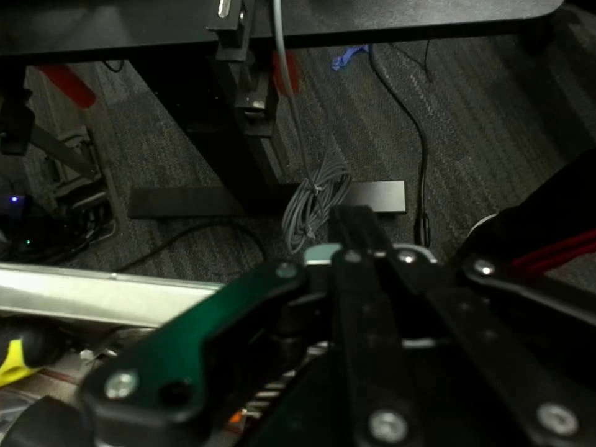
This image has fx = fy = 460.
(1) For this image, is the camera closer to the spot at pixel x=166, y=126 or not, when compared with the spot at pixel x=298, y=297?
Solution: no
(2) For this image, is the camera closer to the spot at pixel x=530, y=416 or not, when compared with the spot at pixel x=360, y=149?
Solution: yes
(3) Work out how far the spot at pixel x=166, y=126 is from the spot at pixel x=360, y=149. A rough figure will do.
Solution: 521 mm
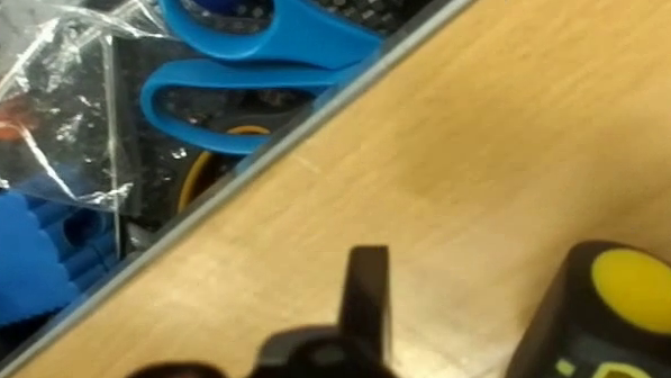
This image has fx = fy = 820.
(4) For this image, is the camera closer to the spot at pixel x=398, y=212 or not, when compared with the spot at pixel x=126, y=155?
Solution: yes
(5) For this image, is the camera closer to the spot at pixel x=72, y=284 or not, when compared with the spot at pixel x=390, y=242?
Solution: no
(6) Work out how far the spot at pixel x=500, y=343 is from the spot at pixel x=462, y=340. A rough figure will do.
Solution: 9 mm
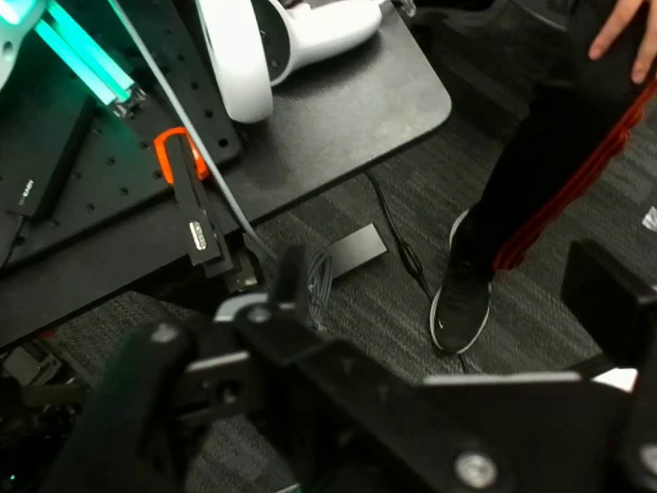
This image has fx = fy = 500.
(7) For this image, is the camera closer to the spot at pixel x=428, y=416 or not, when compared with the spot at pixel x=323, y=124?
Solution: yes
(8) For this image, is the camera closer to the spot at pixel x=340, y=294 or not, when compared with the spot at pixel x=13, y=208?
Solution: no
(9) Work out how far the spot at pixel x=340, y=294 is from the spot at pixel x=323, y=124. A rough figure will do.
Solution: 804 mm
